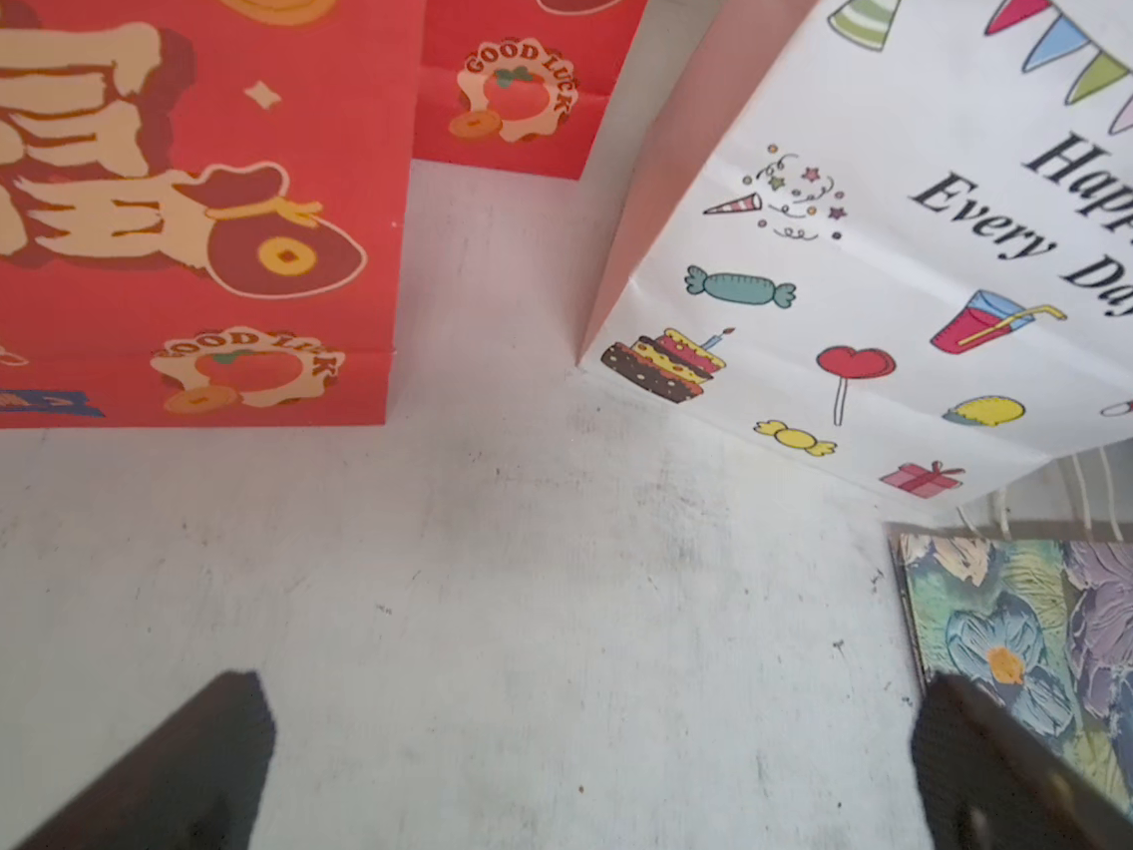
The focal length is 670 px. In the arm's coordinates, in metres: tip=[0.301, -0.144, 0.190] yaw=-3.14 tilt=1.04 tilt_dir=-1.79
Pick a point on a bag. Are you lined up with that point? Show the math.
Bag: at (28, 51)
Going straight down, the gripper lands at: (420, 734)
Error right in the image ≈ -0.108 m
Error up in the image ≈ 0.100 m
Image right, in the arm's axes = (cos(yaw), sin(yaw)) = (cos(-3.14), sin(-3.14)) = (-1.000, -0.002)
Image up, in the arm's axes = (-sin(yaw), cos(yaw)) = (0.002, -1.000)
Move = error right * image right + error up * image up = -0.108 * (-1.000, -0.002) + 0.100 * (0.002, -1.000) = (0.108, -0.100) m
Goal = tip + move = (0.301, -0.144) + (0.108, -0.100) = (0.409, -0.244) m
Distance to move = sqrt(0.108^2 + (-0.100)^2) = 0.147 m
Lined up (within 0.02 m)? 0.147 >= 0.02, so no
